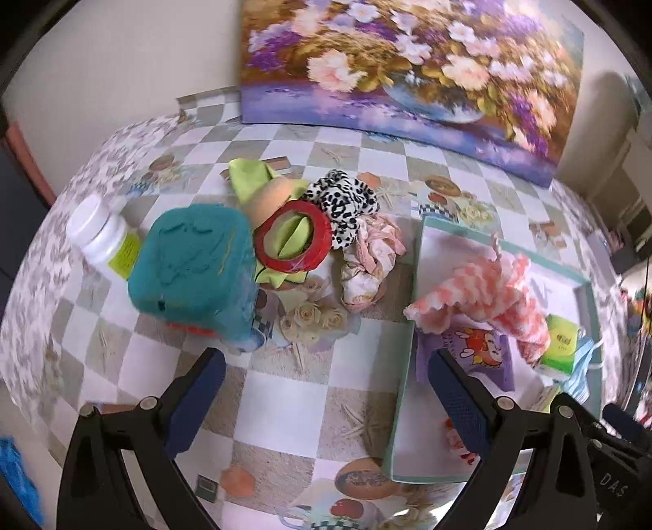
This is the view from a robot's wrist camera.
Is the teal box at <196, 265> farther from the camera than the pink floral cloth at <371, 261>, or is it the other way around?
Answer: It's the pink floral cloth.
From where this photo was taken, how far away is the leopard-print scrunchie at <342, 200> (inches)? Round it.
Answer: I'd estimate 7 in.
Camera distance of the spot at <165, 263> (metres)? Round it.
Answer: Roughly 0.13 m.
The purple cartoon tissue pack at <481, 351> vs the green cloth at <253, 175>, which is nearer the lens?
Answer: The purple cartoon tissue pack is closer.
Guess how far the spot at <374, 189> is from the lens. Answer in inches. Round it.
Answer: Roughly 11 in.
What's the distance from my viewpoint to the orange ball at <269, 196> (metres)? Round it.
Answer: That's 0.16 m.
